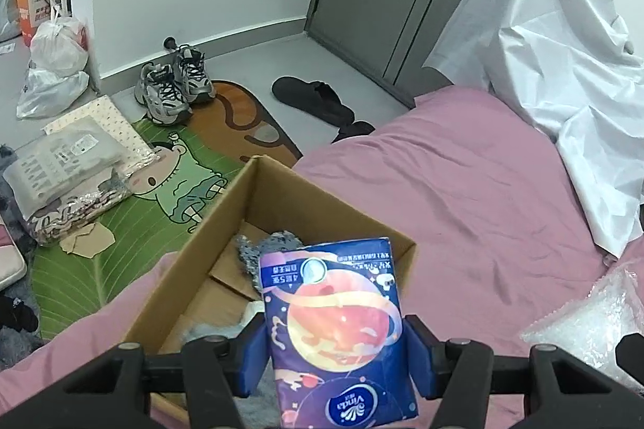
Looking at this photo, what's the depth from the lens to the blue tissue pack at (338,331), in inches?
5.1 in
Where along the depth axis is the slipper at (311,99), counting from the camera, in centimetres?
119.2 cm
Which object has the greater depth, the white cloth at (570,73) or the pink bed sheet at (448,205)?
the white cloth
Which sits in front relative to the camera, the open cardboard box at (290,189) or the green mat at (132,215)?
the open cardboard box
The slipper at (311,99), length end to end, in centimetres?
28.8 cm
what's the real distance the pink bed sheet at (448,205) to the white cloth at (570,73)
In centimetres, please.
53.0 cm
